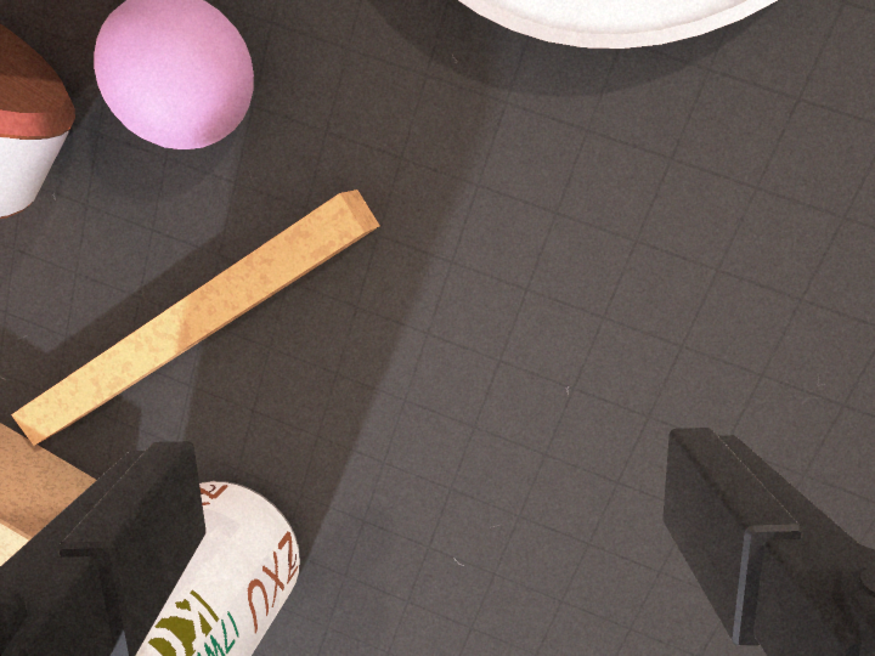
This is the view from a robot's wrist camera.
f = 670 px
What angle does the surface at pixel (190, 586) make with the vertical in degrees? Approximately 0°
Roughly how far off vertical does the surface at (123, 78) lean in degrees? Approximately 78°
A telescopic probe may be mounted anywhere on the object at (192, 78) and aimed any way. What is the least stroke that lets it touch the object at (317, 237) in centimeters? Approximately 3.0 centimeters
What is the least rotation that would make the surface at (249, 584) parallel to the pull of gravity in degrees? Approximately 0°
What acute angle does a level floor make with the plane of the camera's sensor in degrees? Approximately 18°
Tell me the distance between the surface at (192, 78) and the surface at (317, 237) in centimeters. Approximately 5.1 centimeters
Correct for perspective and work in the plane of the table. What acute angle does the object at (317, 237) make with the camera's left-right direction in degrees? Approximately 32°
